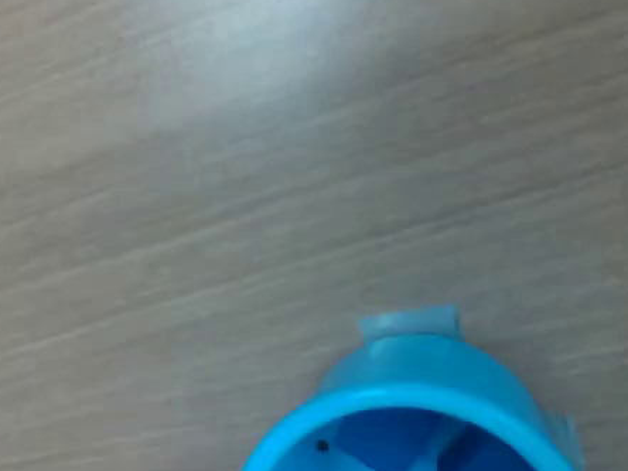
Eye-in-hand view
> Estimate the distance from the camera to the surface at <528, 351>. Answer in a sentence.
In camera coordinates, the surface at <528, 351> has a depth of 28.6 cm.
> Is the surface at <214, 318> or is the surface at <535, 417> the farther one from the camera? Answer in a sentence.
Looking at the surface at <214, 318> and the surface at <535, 417>, the one further back is the surface at <214, 318>.
> is the surface at <269, 108> further away than 20 cm from cam
Yes or no?
yes
